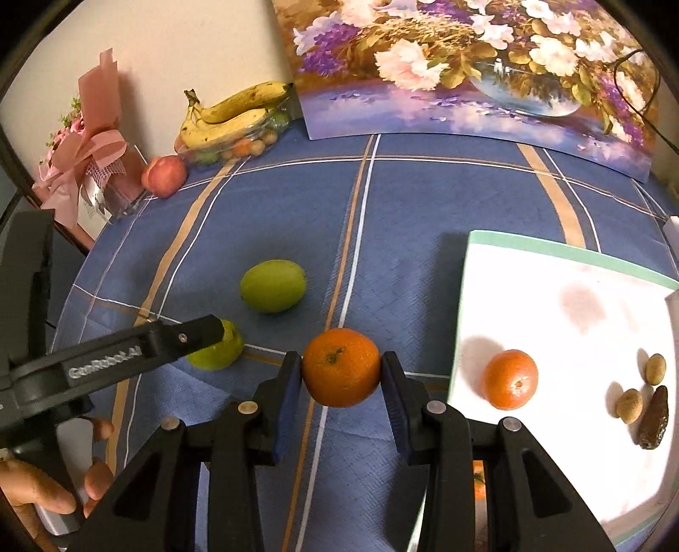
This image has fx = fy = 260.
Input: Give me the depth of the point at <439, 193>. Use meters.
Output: 0.218
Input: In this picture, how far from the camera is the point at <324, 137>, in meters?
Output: 0.318
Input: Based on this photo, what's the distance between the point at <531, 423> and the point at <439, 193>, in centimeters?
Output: 20.5
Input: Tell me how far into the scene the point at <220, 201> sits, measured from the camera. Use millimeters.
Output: 298
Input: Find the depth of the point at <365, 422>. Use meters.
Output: 0.148
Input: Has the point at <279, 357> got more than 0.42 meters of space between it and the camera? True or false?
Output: False.
